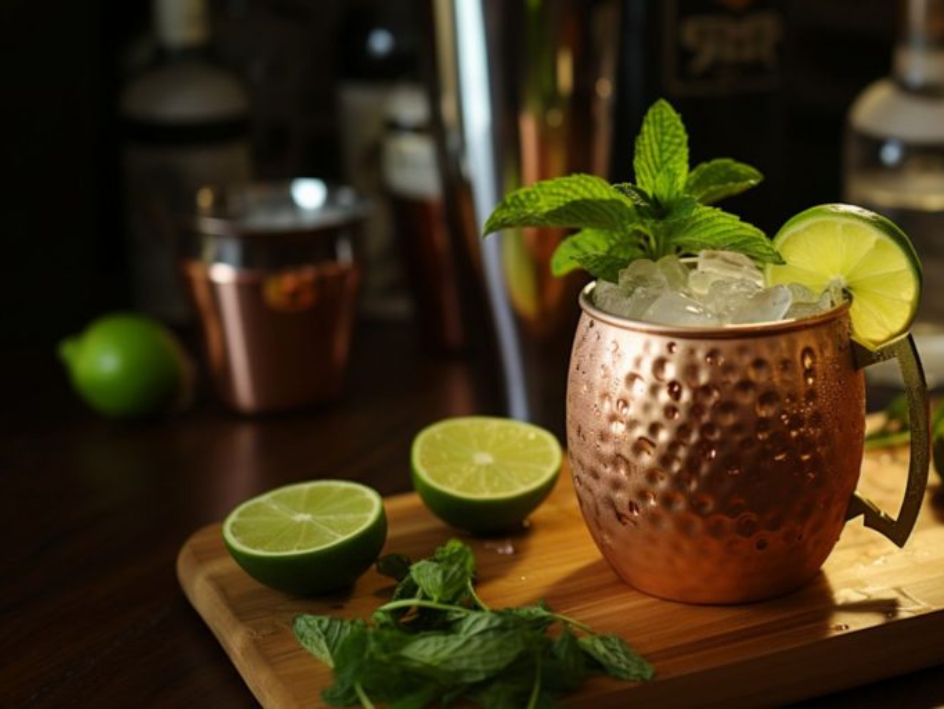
The depth of the mint sprig garnish at column 642, row 208 is 0.81m.
The copper mug at column 725, row 450 appears at a camera distance of 0.77m.
A straight line from the lime half at column 307, row 535 to the surface at column 68, row 561 would be 0.15m long.
